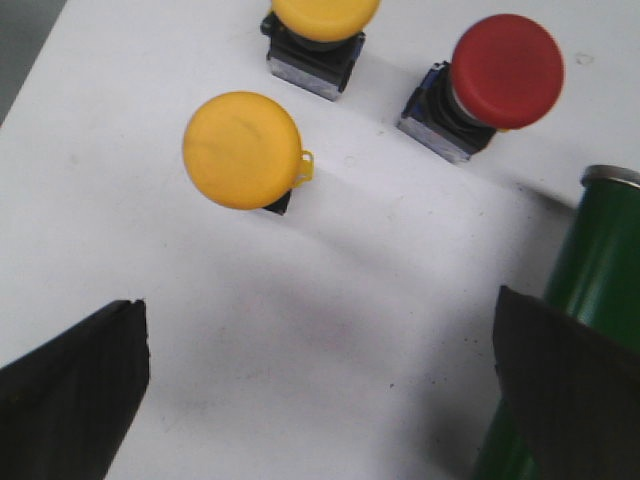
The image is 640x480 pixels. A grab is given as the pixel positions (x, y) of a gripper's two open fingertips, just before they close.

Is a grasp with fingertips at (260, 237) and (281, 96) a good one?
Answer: Yes

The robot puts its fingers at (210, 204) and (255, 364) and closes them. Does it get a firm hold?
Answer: No

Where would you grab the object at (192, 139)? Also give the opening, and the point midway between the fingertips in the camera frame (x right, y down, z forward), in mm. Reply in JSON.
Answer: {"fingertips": [[175, 197], [322, 130]], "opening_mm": 62, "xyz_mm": [-27, -21, 188]}

